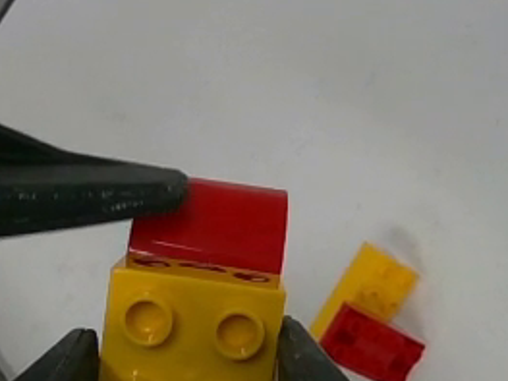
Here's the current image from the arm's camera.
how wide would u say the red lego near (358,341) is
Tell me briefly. I'd put it at 3.1cm.
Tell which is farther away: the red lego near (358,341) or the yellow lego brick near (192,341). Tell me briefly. The red lego, I'd say.
